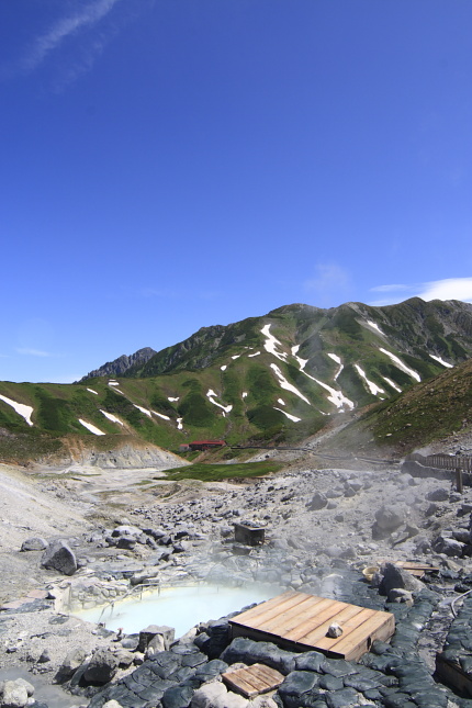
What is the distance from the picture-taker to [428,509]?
24766 mm

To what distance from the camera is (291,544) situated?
25109 millimetres

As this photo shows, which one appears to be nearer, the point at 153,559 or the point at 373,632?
the point at 373,632

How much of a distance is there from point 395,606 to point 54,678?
33.3ft

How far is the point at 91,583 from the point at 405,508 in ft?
53.6

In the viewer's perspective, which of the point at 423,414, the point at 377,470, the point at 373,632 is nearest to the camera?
the point at 373,632

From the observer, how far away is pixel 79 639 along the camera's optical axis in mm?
14289

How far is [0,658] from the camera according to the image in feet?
42.4

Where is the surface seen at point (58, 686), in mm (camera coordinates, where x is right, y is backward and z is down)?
(-4316, -11406, 8098)

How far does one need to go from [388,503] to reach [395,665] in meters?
17.8

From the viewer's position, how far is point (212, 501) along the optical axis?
4844 centimetres

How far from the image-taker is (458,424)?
192 feet

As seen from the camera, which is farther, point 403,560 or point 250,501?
point 250,501

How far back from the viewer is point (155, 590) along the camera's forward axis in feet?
66.9

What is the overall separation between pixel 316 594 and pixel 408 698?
8.14 meters

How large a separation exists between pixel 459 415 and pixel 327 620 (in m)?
55.9

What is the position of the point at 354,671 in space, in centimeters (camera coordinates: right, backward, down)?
(255, -1011, 685)

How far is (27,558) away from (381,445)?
52758mm

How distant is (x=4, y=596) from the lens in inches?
720

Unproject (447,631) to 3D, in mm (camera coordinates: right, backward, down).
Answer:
(5719, -12680, 7516)

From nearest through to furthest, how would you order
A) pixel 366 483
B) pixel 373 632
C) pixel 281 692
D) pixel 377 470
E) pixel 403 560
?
pixel 281 692, pixel 373 632, pixel 403 560, pixel 366 483, pixel 377 470

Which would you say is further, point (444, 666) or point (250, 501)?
point (250, 501)

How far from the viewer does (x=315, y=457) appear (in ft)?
234
